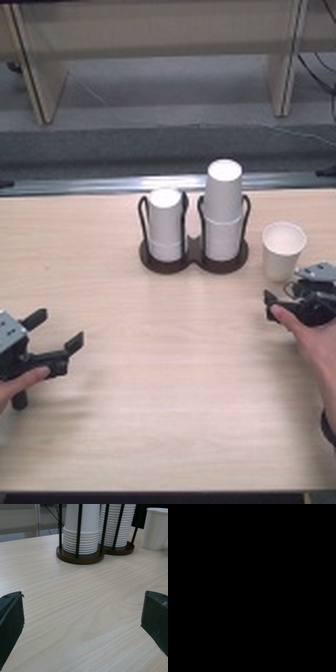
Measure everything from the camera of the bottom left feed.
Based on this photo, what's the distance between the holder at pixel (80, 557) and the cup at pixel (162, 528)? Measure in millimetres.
Roughly 224 mm.
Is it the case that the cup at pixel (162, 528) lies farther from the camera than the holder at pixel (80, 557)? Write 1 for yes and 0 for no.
1
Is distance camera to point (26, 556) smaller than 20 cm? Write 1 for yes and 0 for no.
0
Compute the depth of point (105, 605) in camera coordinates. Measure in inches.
Roughly 8.1 in.
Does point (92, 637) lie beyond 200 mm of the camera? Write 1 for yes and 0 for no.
0
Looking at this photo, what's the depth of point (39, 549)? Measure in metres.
Roughly 0.347 m.
